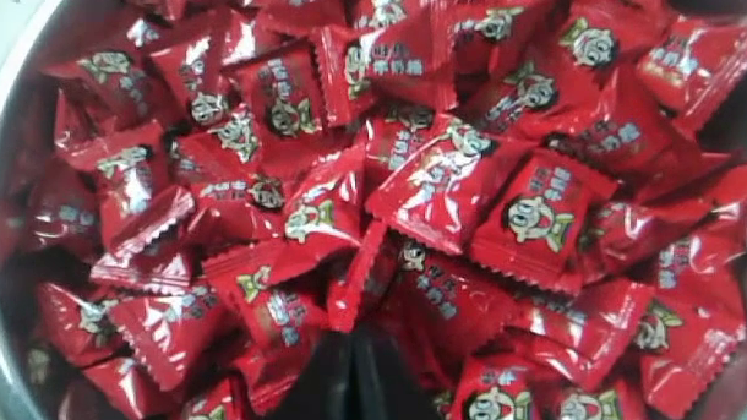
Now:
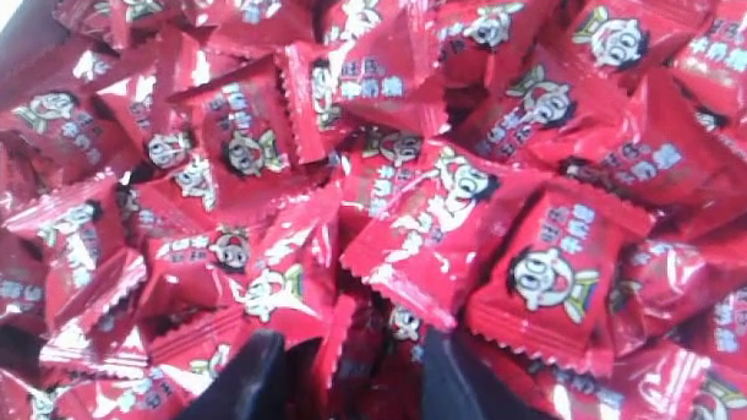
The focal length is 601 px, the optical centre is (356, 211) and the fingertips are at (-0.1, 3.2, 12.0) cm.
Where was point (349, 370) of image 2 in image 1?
[372, 286]
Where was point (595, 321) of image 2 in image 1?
[569, 253]
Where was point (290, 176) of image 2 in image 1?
[321, 139]
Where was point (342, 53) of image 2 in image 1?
[373, 37]
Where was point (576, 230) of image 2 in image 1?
[556, 185]
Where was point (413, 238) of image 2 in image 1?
[427, 187]
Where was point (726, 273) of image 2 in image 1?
[669, 225]
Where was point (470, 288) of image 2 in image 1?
[473, 225]
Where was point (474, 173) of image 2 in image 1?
[479, 135]
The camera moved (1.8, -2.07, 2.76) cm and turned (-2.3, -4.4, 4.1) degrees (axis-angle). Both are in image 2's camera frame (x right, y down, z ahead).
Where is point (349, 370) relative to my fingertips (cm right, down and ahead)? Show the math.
Match in image 1: (372, 286)
Lens distortion: small
Corrected for the turn = (372, 286) rotated by (2.3, 4.4, -4.1) degrees = (423, 259)
Parallax in y = 259 - 370 = -111 px
Pixels from centre = 259 - 211 = 48 px
Depth = (focal length * move down - pixels from centre * move ahead) / parallax = (601 * (-2.07) - 48 * 2.76) / (-111) = (-1244.07 - 132.48) / (-111) = -1376.55 / (-111) = 12.4 cm
Right of the camera = (x - centre x) * depth / focal length = (349 - 356) * 12.4 / 601 = -0.1 cm
Down from the camera = (y - centre y) * depth / focal length = (370 - 211) * 12.4 / 601 = 3.3 cm
Offset = (right, down, depth) - fingertips = (-0.1, 3.3, 12.4) - (-0.1, 3.2, 12.0) = (0.0, 0.1, 0.4) cm
Would the fingertips close on that exact spot? yes
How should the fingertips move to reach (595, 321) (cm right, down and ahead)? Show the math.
Match in image 1: (569, 253)
Lens distortion: small
Corrected for the turn = (569, 253) rotated by (2.3, 4.4, -4.1) degrees = (624, 212)
Parallax in y = 212 - 321 = -109 px
Pixels from centre = 212 - 211 = 1 px
Depth = (focal length * move down - pixels from centre * move ahead) / parallax = (601 * (-2.07) - 1 * 2.76) / (-109) = (-1244.07 - 2.76) / (-109) = -1246.83 / (-109) = 11.4 cm
Right of the camera = (x - centre x) * depth / focal length = (595 - 356) * 11.4 / 601 = 4.5 cm
Down from the camera = (y - centre y) * depth / focal length = (321 - 211) * 11.4 / 601 = 2.1 cm
Offset = (right, down, depth) - fingertips = (4.5, 2.1, 11.4) - (-0.1, 3.2, 12.0) = (4.6, -1.1, -0.6) cm
Would the fingertips close on that exact spot? maybe
